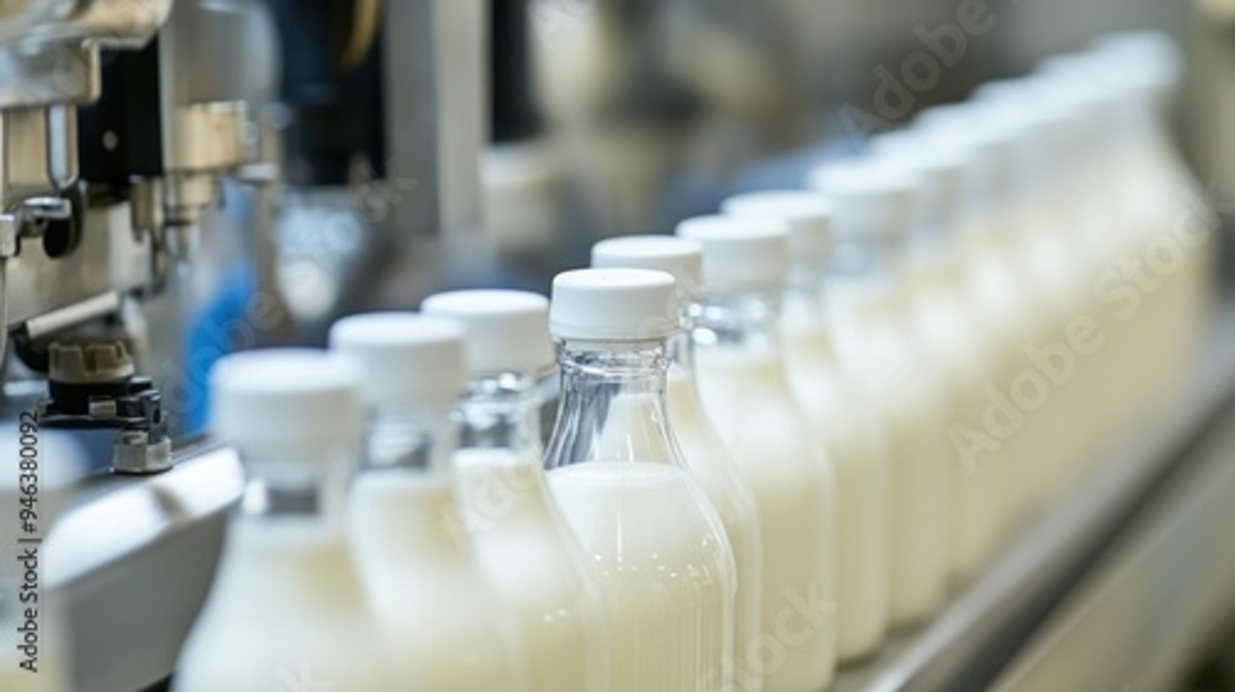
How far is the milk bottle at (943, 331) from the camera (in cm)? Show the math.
Endpoints: (903, 136), (985, 563)
Real span ≈ 19.0 cm
Span in the image = √((985 − 903)² + (563 − 136)²) = 435 px
Focal length ≈ 3260 px
Distance from the camera = focal length × real span ÷ span in the image = 3260 × 19.0 ÷ 435 = 142.4 cm
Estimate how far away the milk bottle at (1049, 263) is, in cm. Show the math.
Endpoints: (1010, 107), (1057, 475)
Real span ≈ 19.2 cm
Span in the image = √((1057 − 1010)² + (475 − 107)²) = 371 px
Distance from the camera = focal length × real span ÷ span in the image = 3260 × 19.2 ÷ 371 = 168.7 cm
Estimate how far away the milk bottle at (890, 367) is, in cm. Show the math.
Endpoints: (854, 166), (925, 618)
Real span ≈ 18.8 cm
Span in the image = √((925 − 854)² + (618 − 166)²) = 458 px
Distance from the camera = focal length × real span ÷ span in the image = 3260 × 18.8 ÷ 458 = 133.8 cm
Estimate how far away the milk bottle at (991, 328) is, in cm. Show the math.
Endpoints: (925, 141), (991, 550)
Real span ≈ 19.3 cm
Span in the image = √((991 − 925)² + (550 − 141)²) = 414 px
Distance from the camera = focal length × real span ÷ span in the image = 3260 × 19.3 ÷ 414 = 152.0 cm
